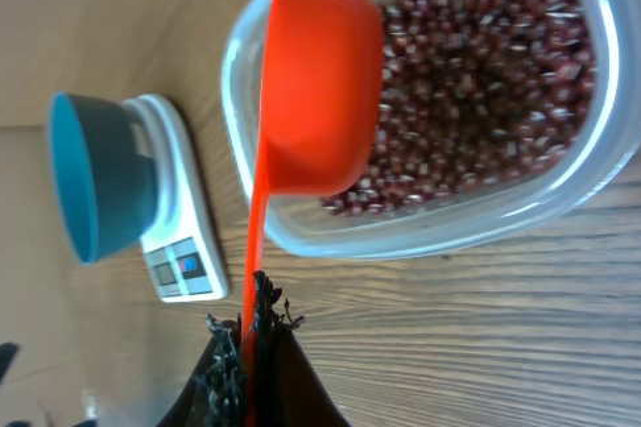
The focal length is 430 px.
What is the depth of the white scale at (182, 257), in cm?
42.6
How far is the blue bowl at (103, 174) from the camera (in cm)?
38.3
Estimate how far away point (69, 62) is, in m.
0.79
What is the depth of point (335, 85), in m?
0.10
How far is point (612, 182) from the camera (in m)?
0.15
